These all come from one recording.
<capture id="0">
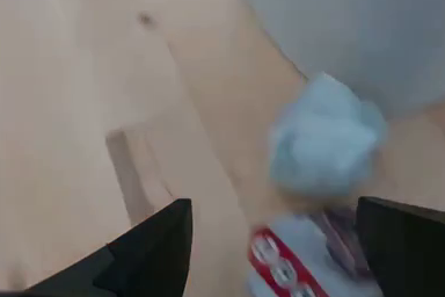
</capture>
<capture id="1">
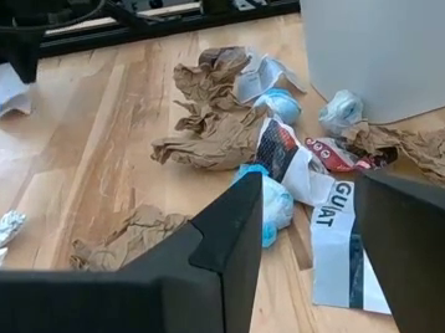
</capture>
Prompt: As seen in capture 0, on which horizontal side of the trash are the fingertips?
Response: left

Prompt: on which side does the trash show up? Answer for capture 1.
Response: left

